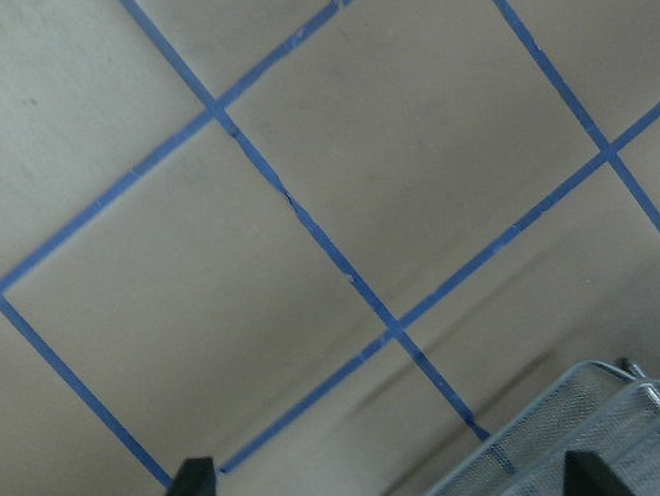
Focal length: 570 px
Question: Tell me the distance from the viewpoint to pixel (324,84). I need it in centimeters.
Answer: 47.4 centimeters

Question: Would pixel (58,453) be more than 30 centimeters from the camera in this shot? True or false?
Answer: True

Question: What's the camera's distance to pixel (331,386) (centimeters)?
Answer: 49.8 centimeters

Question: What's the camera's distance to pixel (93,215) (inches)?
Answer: 18.7 inches

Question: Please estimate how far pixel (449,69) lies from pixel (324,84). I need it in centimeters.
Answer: 10.4 centimeters

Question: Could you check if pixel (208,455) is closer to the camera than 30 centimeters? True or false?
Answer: False

